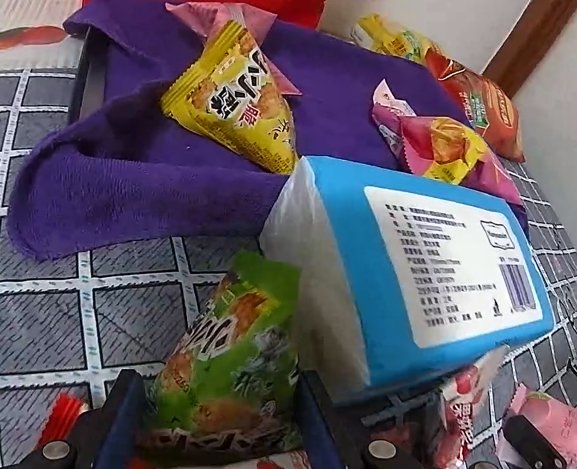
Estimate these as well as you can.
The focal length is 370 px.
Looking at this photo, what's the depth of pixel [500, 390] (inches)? I'd estimate 7.8 in.
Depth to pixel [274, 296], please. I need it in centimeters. About 9.6 cm.
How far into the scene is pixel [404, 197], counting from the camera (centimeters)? Pixel [404, 197] sits about 14.9 cm away.
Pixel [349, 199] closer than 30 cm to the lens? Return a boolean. true
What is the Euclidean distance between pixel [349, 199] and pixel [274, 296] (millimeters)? They're about 53 mm apart.
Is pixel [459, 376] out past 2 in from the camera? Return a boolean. true
